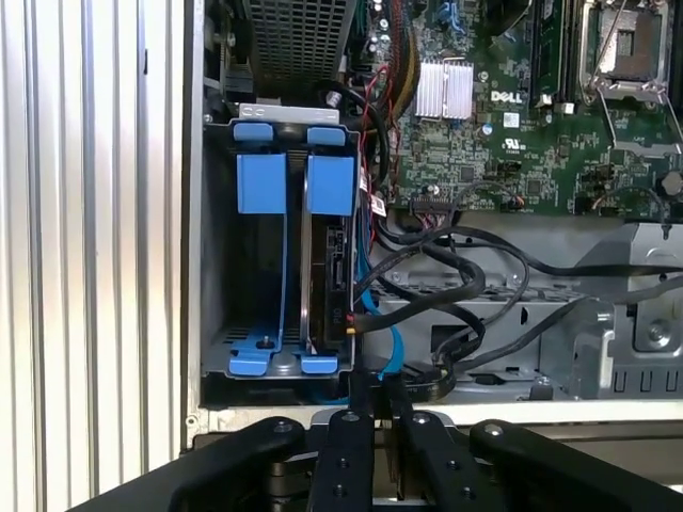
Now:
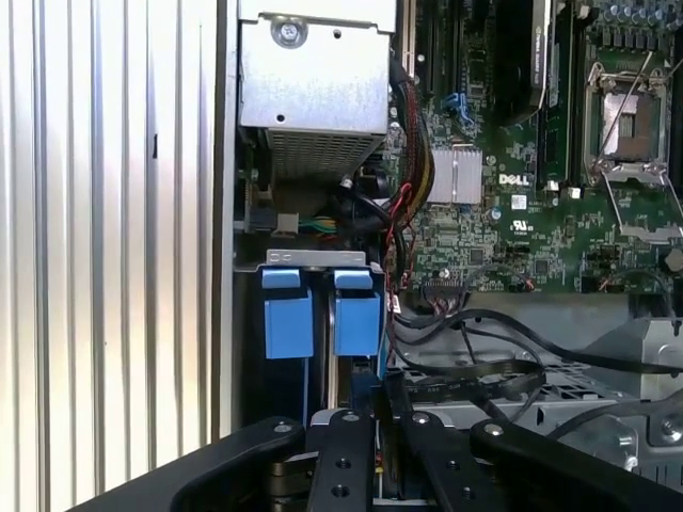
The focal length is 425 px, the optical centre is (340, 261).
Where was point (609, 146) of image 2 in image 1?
[607, 64]
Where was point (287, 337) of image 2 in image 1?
[260, 193]
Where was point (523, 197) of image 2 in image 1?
[515, 115]
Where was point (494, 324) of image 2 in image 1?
[485, 246]
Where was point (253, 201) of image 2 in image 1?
[230, 68]
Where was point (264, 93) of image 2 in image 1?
out of view
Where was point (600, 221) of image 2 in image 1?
[595, 142]
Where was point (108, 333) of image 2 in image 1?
[99, 243]
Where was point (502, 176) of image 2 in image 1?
[494, 93]
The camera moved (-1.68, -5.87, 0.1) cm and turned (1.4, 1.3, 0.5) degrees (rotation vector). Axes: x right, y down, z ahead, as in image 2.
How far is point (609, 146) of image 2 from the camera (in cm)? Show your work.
Same point in image 1: (607, 64)
Lens distortion: small
Without the rotation = (607, 64) rotated by (-1.4, -1.3, -0.5) degrees = (589, 77)
Parallax in y = 77 - 146 = -69 px
Pixels from centre = 77 - 261 = -184 px
Depth = (focal length × move down - pixels from centre × move ahead) / parallax = (425 × (-5.87) - (-184) × 0.1) / (-69) = (-2494.75 - (-18.4)) / (-69) = -2476.35 / (-69) = 35.9 cm
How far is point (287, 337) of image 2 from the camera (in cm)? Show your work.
Same point in image 1: (260, 193)
Lens distortion: small
Without the rotation = (260, 193) rotated by (-1.4, -1.3, -0.5) degrees = (250, 204)
Parallax in y = 204 - 337 = -133 px
Pixels from centre = 204 - 261 = -57 px
Depth = (focal length × move down - pixels from centre × move ahead) / parallax = (425 × (-5.87) - (-57) × 0.1) / (-133) = (-2494.75 - (-5.7)) / (-133) = -2489.05 / (-133) = 18.7 cm
